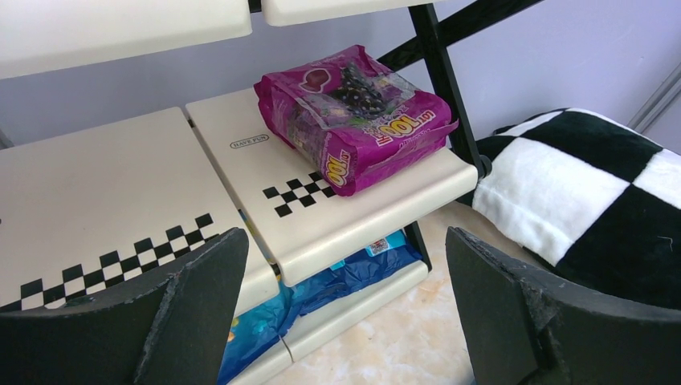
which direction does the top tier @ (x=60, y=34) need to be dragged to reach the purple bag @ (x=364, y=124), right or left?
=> right
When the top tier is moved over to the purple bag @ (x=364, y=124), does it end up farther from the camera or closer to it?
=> farther
